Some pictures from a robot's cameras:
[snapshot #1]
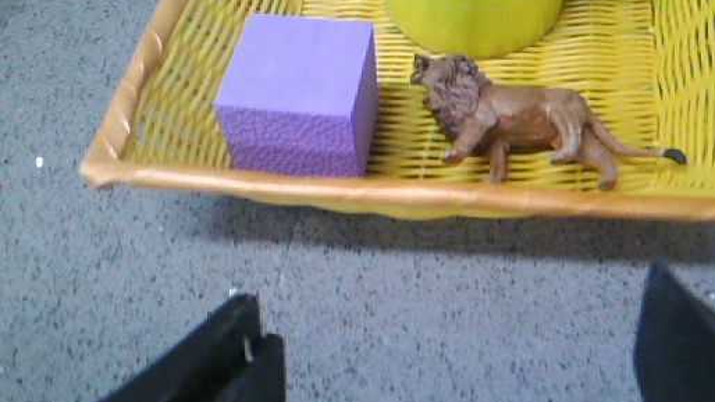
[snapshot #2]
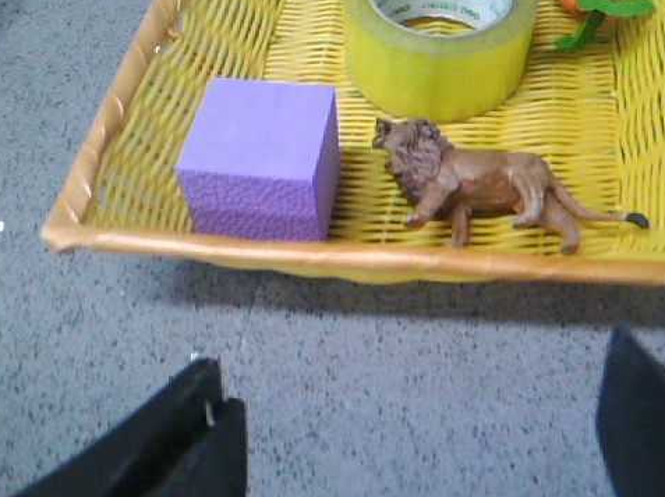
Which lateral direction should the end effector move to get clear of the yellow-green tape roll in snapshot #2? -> Left
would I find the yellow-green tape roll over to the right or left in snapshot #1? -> Right
